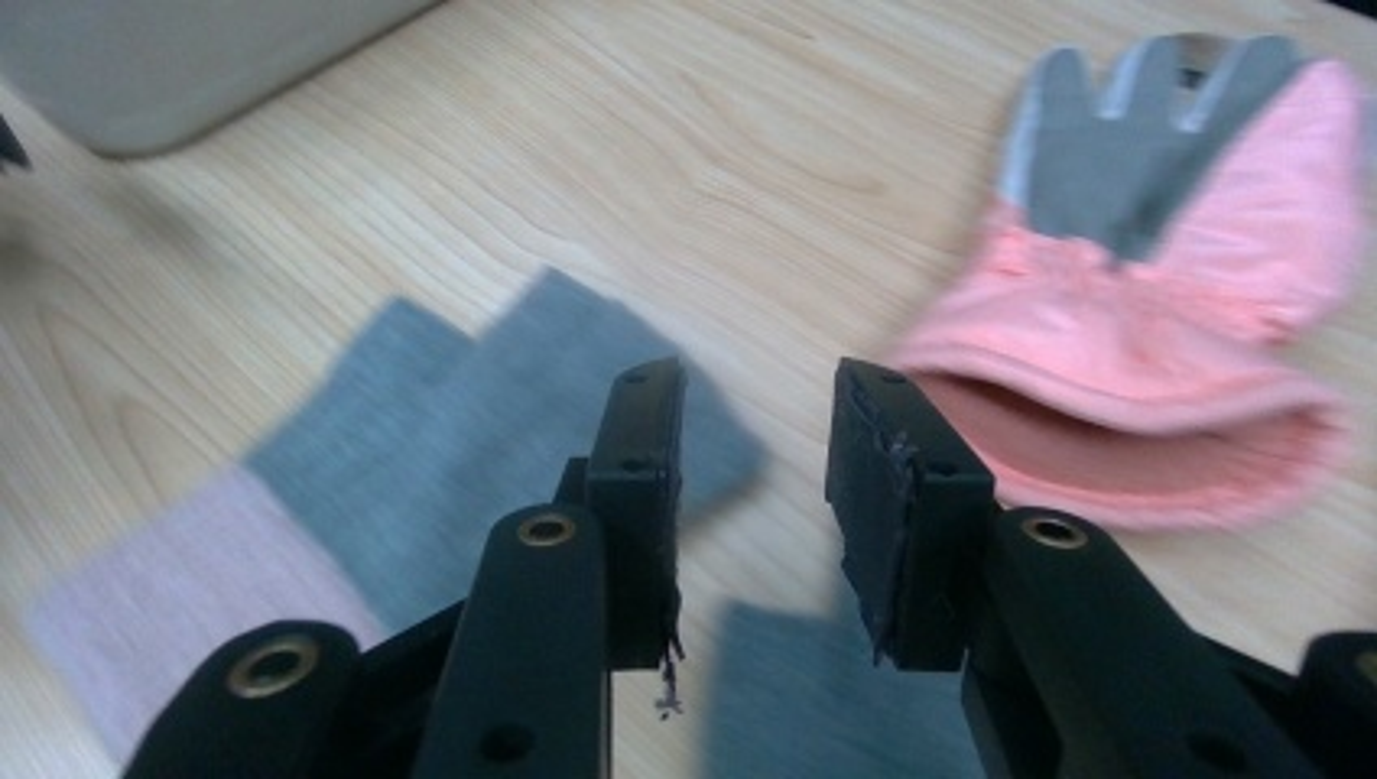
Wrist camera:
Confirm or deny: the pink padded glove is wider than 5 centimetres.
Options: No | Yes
Yes
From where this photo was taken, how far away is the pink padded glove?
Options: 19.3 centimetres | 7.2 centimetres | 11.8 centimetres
19.3 centimetres
